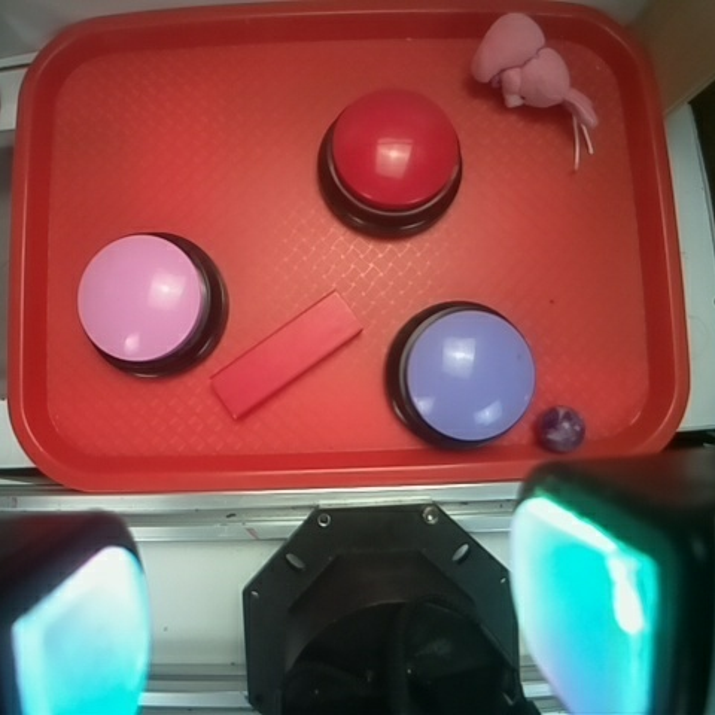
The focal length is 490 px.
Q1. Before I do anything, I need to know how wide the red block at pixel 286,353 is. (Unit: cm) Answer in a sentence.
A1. Edge to edge, the red block at pixel 286,353 spans 2.9 cm.

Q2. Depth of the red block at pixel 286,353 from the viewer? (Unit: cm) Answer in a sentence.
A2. The red block at pixel 286,353 has a depth from the camera of 29.1 cm.

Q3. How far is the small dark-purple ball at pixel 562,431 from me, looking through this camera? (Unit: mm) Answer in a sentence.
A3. The range from the camera to the small dark-purple ball at pixel 562,431 is 278 mm.

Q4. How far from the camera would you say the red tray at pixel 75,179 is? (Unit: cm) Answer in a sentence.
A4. The camera sees the red tray at pixel 75,179 at a depth of 31.1 cm.

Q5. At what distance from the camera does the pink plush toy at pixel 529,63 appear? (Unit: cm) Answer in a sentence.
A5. The distance from the camera to the pink plush toy at pixel 529,63 is 29.1 cm.

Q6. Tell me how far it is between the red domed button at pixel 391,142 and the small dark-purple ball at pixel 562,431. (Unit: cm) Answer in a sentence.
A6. From the red domed button at pixel 391,142 to the small dark-purple ball at pixel 562,431 it is 19.1 cm.

